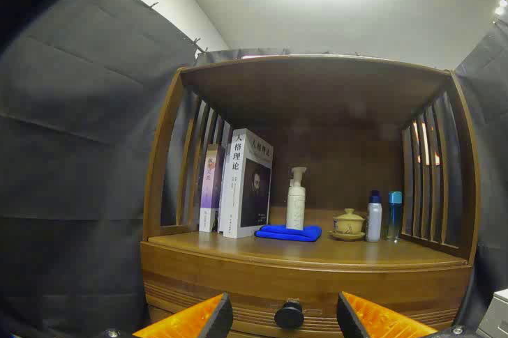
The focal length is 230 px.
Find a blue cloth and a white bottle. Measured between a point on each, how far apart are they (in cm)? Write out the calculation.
Blue cloth: pixel (275, 231), depth: about 51.1 cm
White bottle: pixel (296, 191), depth: about 55.7 cm
Gap across the image: about 11.6 cm
Depth gap = 55.7 - 51.1 = 4.6 cm
Total distance = sqrt(gap across the image^2 + depth gap^2) = sqrt(11.6^2 + 4.6^2) = 12.5 cm
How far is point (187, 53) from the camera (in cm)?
110.5
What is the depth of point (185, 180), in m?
0.453
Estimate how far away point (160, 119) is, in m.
0.342
